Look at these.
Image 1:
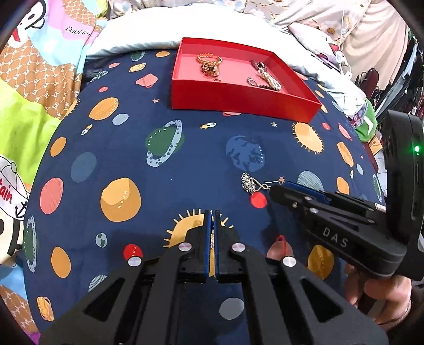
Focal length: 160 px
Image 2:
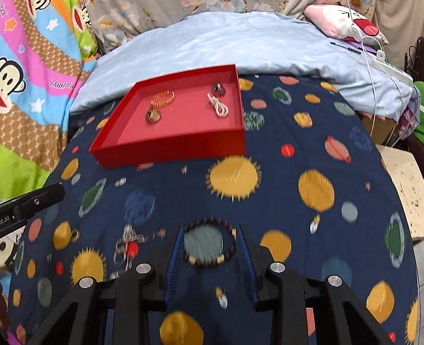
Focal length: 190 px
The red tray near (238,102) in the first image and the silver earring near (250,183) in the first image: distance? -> 11.6 centimetres
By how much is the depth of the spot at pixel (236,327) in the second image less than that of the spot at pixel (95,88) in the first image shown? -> 8.8 centimetres
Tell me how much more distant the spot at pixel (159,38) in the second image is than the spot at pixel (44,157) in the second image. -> 40.3 centimetres
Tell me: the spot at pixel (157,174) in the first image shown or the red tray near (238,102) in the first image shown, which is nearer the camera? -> the spot at pixel (157,174) in the first image shown
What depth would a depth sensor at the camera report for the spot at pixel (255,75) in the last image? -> 42.2 centimetres
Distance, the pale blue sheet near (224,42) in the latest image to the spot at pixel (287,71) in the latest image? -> 30.3 centimetres
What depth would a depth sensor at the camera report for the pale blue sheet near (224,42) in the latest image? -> 57.4 centimetres
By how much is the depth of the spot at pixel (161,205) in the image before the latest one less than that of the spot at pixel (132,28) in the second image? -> 75.9 centimetres
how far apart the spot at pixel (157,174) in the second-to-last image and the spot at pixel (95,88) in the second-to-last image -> 24.8 centimetres
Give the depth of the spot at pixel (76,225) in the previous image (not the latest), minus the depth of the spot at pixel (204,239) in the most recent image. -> -8.5 centimetres
